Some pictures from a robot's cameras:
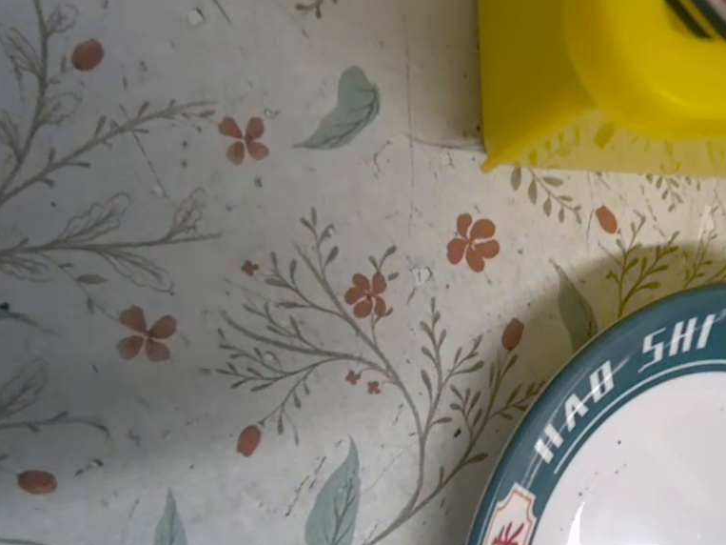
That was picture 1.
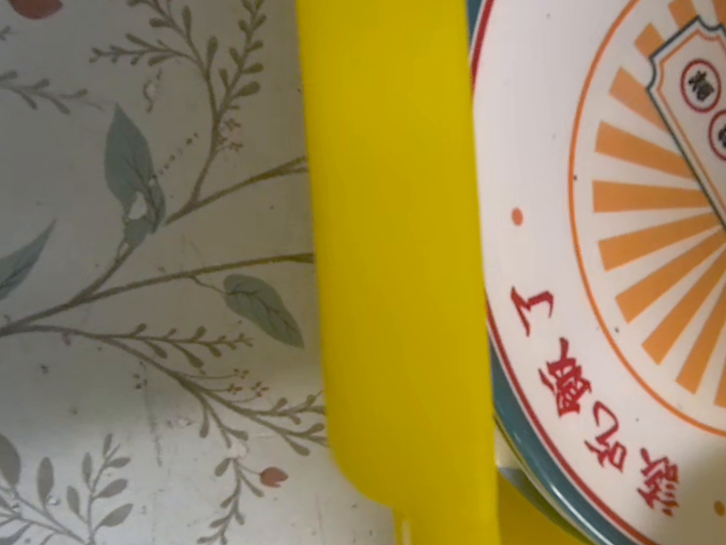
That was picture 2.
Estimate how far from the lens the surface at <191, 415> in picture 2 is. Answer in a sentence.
The photo places the surface at <191, 415> in picture 2 at a depth of 0.169 metres.
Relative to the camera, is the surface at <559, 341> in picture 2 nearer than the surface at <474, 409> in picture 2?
no
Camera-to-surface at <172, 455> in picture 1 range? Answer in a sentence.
In camera coordinates, the surface at <172, 455> in picture 1 has a depth of 0.179 metres.
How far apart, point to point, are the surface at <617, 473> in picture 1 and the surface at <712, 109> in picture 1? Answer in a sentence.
distance from the surface at <617, 473> in picture 1 to the surface at <712, 109> in picture 1 is roughly 0.122 metres
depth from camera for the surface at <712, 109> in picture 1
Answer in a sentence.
Looking through the camera, the surface at <712, 109> in picture 1 is about 0.105 metres away.
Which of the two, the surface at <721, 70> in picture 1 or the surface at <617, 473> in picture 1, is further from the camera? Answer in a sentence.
Looking at the surface at <721, 70> in picture 1 and the surface at <617, 473> in picture 1, the one further back is the surface at <617, 473> in picture 1.
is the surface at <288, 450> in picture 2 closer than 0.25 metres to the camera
yes
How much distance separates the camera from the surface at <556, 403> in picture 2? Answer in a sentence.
Measured from the camera, the surface at <556, 403> in picture 2 is 0.140 metres away.
